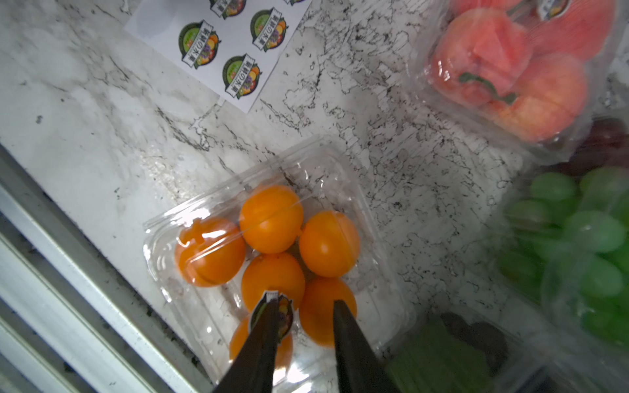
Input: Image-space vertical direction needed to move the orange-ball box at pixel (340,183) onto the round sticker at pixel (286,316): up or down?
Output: down
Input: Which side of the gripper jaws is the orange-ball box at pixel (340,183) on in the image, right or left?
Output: right
